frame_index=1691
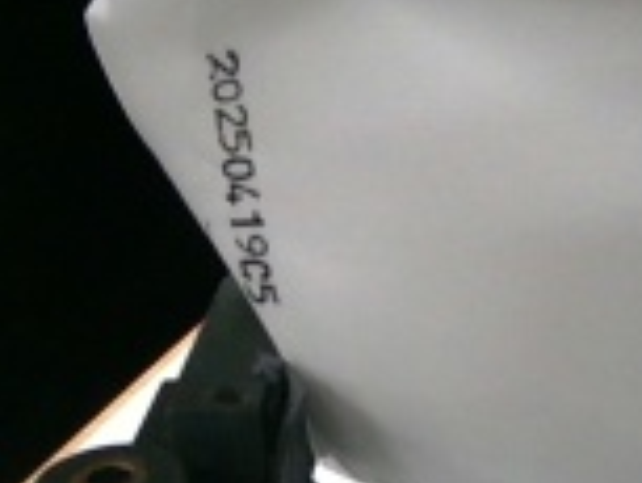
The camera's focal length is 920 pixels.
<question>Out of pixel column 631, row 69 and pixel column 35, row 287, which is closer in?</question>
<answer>Pixel column 631, row 69.</answer>
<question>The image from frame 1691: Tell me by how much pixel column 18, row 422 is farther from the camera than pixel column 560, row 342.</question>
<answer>105.4 centimeters.</answer>
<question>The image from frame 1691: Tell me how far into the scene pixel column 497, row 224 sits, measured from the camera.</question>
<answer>7.0 centimeters.</answer>
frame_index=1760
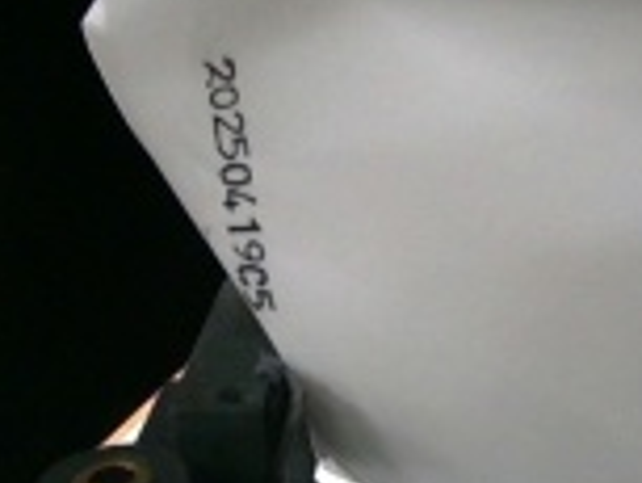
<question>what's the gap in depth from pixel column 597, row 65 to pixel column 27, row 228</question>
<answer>110.6 centimeters.</answer>
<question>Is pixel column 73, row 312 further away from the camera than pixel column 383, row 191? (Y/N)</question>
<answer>Y.</answer>
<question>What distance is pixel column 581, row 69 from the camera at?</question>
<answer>6.6 centimeters.</answer>
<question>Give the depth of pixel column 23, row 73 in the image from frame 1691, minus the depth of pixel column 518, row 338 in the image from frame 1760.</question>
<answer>110.1 centimeters.</answer>
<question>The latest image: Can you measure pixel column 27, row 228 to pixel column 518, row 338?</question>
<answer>116.6 centimeters.</answer>
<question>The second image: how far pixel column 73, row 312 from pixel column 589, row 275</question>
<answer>117.8 centimeters.</answer>
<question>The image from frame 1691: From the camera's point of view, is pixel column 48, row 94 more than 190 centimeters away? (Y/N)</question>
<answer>N.</answer>
